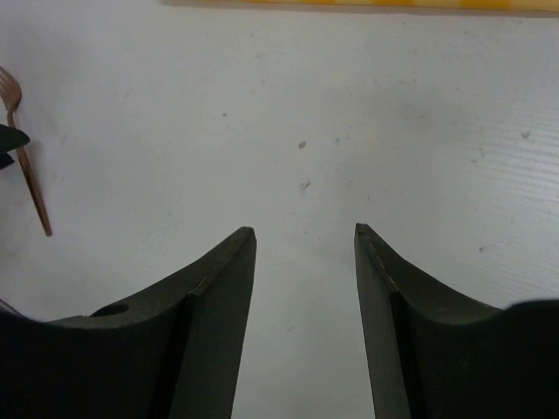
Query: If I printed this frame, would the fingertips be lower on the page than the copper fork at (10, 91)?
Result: yes
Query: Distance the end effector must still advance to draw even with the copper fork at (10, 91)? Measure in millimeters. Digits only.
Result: 251
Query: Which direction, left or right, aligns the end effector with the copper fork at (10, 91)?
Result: left
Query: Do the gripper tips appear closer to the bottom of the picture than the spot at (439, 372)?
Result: no
